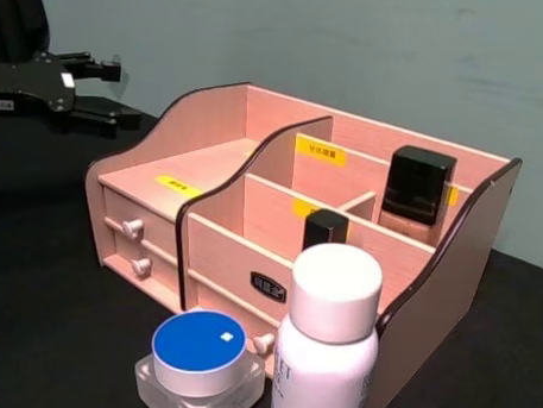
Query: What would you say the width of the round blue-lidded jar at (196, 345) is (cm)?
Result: 4.9 centimetres
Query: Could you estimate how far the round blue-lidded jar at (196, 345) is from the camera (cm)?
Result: 26.8 centimetres
